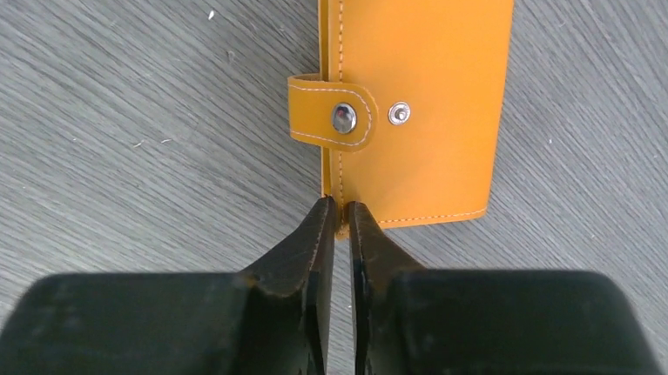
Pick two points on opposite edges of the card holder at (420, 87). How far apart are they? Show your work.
Actual size ~ 8.0 cm
Opposite edges: (290, 77), (503, 97)
Apparent size = sqrt((503 - 290)**2 + (97 - 77)**2) = 214 px
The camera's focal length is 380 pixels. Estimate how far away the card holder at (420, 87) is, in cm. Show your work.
Depth = focal length * actual size / apparent size = 380 * 8.0 / 214 = 14.2 cm
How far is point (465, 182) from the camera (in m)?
0.150
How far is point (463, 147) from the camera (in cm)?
14.4
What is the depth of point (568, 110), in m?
0.180
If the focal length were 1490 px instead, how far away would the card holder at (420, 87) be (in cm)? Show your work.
Depth = focal length * actual size / apparent size = 1490 * 8.0 / 214 = 55.7 cm
